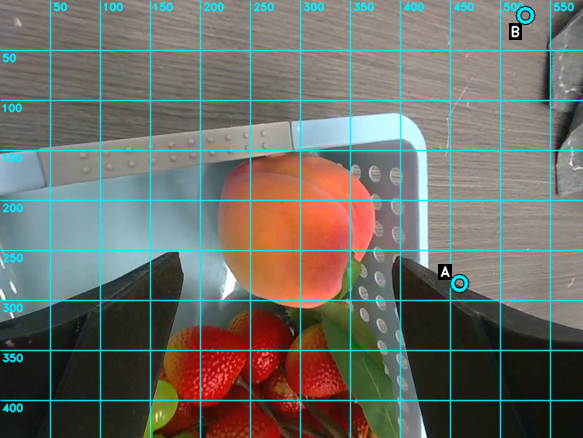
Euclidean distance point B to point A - 9 inches
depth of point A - 12 inches
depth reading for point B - 11 inches
